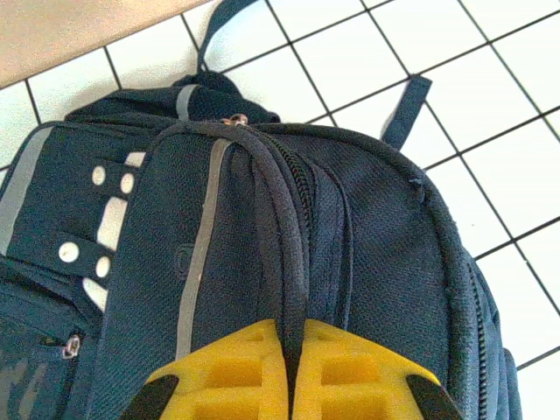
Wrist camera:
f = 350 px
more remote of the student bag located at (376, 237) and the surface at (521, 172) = the surface at (521, 172)
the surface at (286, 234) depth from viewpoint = 89 millimetres
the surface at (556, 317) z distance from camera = 317 millimetres
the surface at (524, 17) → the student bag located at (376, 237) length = 425 millimetres
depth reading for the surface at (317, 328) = 84 millimetres
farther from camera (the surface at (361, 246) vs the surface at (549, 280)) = the surface at (549, 280)
